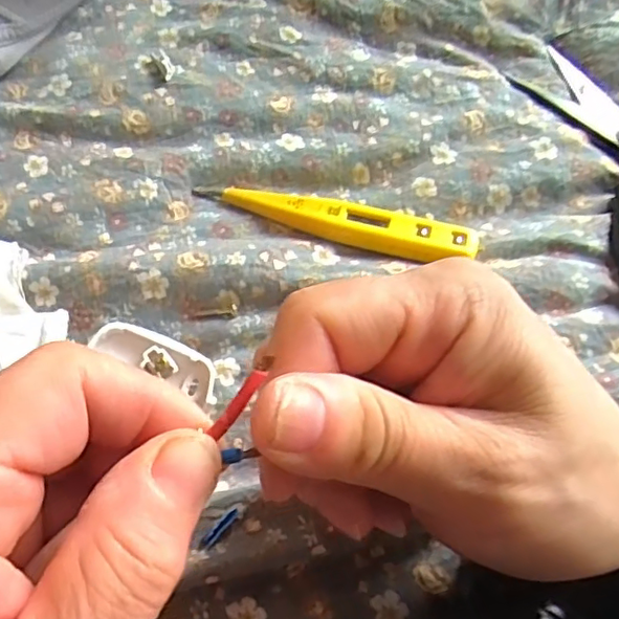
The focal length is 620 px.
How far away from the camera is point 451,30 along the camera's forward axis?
13.00 inches

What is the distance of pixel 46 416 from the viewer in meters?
0.11

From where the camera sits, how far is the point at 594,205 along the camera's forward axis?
0.29 meters

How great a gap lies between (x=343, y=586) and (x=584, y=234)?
7.12 inches

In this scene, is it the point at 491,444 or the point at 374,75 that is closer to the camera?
the point at 491,444

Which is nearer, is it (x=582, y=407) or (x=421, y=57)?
(x=582, y=407)

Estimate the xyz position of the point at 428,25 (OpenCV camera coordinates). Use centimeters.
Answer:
(6.0, -14.5, 32.9)

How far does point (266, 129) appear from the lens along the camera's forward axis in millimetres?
300

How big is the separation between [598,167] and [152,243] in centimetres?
20.8

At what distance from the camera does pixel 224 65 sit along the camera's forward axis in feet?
1.02

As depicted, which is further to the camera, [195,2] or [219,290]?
[195,2]

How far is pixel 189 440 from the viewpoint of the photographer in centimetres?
12.4

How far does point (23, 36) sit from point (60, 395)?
0.855 ft

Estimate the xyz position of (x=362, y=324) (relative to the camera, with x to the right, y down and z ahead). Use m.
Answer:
(0.012, 0.003, 0.142)

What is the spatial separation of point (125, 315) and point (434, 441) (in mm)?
159

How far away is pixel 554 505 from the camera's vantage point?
0.14 meters

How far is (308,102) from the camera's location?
0.31 m

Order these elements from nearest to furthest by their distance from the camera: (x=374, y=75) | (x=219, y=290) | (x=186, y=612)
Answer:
(x=186, y=612) → (x=219, y=290) → (x=374, y=75)

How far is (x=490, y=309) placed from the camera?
0.15m

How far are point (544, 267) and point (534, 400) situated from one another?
0.453 ft

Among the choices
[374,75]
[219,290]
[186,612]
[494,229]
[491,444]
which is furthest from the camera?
[374,75]

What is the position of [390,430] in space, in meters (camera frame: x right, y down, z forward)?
(0.017, 0.026, 0.133)

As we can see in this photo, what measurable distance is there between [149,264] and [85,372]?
0.460 ft
